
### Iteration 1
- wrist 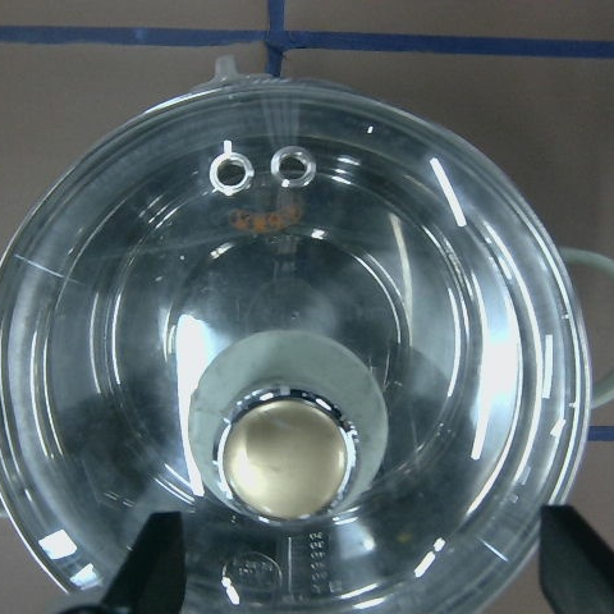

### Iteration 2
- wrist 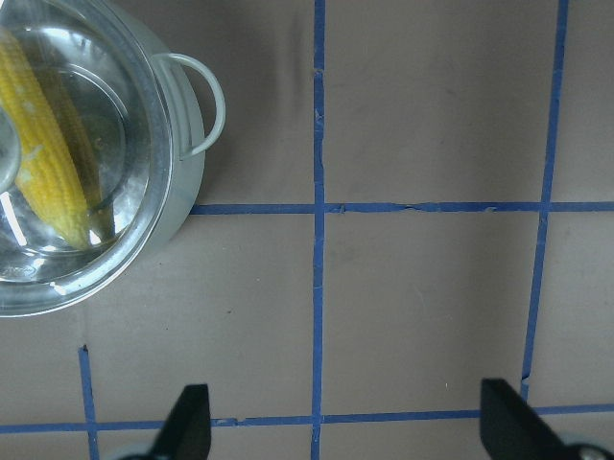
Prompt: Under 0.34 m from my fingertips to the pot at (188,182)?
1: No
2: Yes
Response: 2: Yes

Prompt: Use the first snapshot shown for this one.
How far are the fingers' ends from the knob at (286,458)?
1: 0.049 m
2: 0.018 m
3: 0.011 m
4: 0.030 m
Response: 4: 0.030 m

